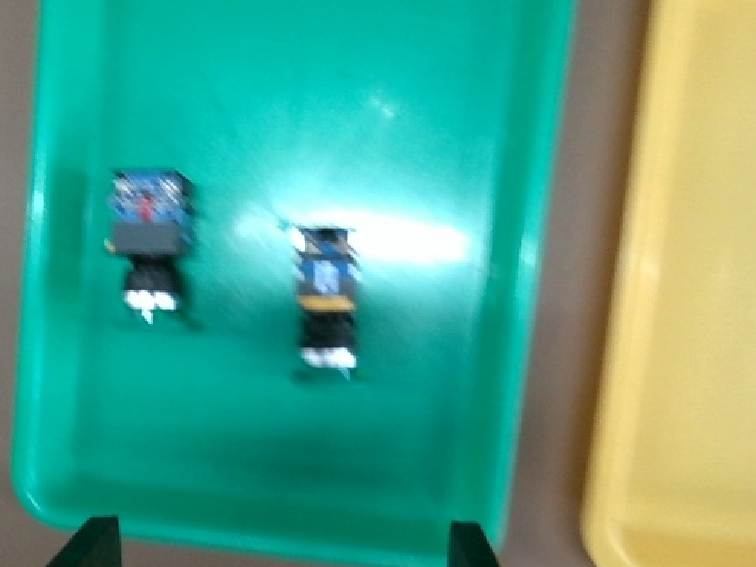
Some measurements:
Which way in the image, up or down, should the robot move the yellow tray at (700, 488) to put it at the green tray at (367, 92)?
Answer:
up
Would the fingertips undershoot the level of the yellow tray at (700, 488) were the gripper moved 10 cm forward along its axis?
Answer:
Yes.
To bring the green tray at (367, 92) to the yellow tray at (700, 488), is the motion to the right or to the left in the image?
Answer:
right
